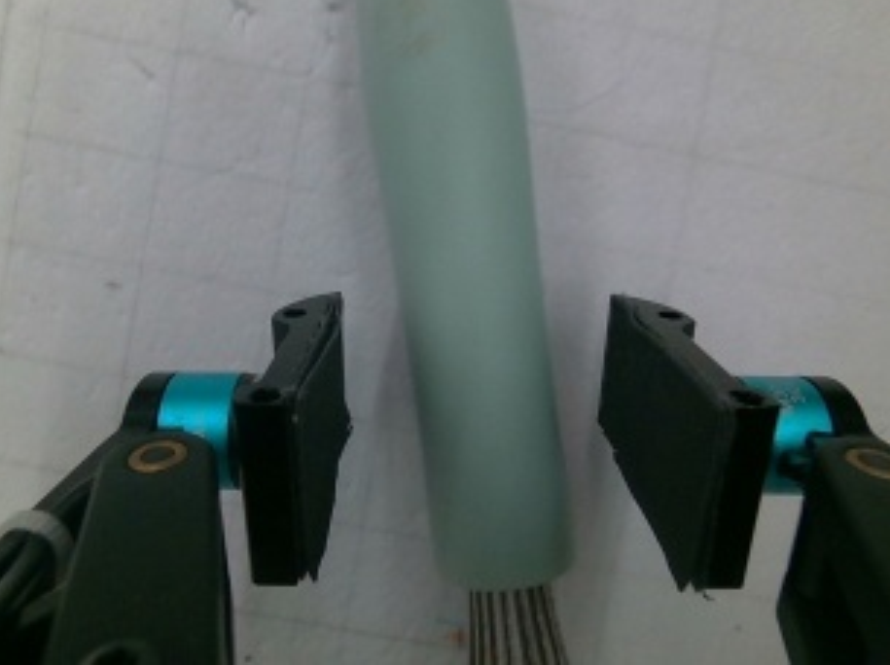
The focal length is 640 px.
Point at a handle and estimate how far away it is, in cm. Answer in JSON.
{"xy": [462, 185], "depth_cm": 9.6}
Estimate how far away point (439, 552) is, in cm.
9.0
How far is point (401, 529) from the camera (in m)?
0.119
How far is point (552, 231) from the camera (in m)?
0.116
